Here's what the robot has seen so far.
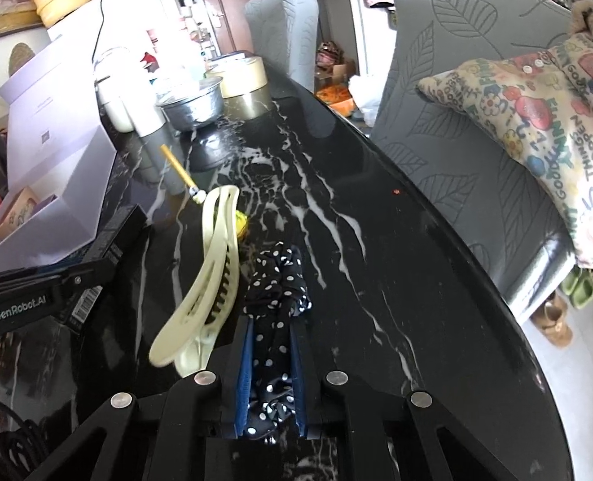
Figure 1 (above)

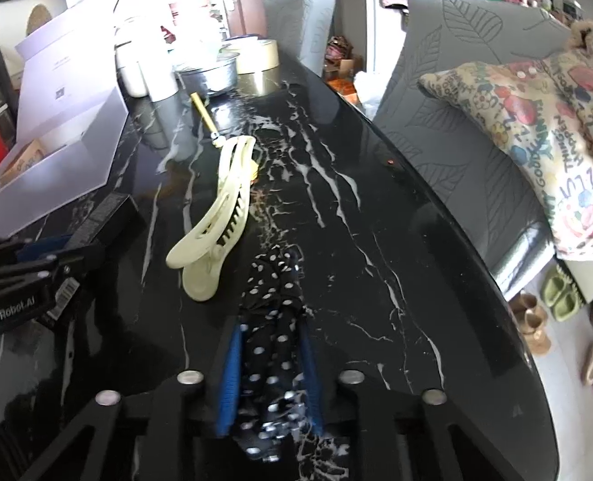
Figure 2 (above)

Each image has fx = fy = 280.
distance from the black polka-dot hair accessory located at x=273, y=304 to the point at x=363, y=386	0.053 m
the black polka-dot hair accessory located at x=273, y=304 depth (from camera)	0.113 m
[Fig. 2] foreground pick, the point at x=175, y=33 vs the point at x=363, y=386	the point at x=363, y=386
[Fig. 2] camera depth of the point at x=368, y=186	0.198 m
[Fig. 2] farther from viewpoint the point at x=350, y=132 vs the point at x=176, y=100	the point at x=176, y=100
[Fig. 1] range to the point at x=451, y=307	0.130 m
